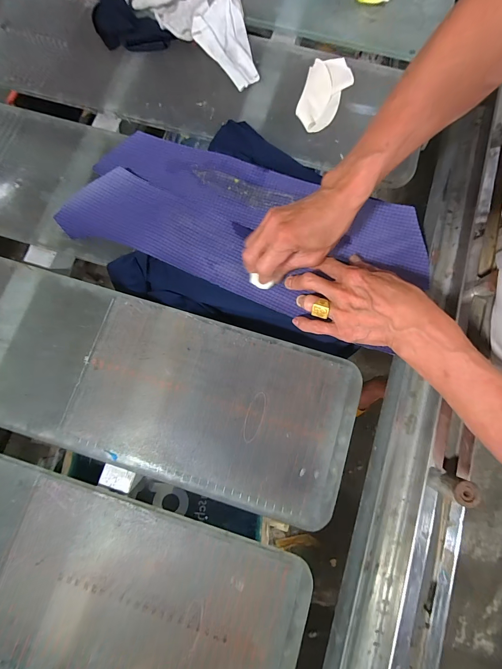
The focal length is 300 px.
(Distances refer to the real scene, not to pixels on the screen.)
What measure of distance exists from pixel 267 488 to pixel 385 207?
376 millimetres

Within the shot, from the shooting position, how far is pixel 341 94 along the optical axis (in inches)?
16.76

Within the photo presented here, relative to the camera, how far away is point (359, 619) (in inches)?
12.36

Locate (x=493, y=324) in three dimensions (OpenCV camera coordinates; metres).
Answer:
(0.258, -0.011, 0.319)

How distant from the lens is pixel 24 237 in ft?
1.311

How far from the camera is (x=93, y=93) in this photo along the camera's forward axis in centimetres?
43.8

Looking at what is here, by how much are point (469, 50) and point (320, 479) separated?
1.371ft

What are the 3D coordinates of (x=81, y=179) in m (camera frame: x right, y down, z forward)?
(-0.236, -0.215, 0.416)

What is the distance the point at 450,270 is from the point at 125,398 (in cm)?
43.3

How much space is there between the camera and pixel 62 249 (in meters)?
0.396

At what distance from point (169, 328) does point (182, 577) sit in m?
0.271

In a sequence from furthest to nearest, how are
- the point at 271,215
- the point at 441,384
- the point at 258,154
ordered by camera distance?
the point at 258,154, the point at 271,215, the point at 441,384

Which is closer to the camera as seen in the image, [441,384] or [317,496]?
[441,384]

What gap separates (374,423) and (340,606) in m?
0.830

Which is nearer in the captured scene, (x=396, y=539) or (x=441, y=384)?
(x=441, y=384)

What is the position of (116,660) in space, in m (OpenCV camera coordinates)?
(-0.133, 0.322, 0.295)

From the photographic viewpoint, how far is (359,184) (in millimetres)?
299

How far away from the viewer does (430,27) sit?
0.444 meters

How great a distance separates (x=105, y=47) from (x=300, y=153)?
13.63 inches

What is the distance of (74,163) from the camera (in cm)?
41.8

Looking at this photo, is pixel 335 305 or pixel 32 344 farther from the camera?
pixel 32 344

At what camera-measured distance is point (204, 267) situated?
0.384 meters

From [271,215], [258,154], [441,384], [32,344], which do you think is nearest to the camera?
[441,384]
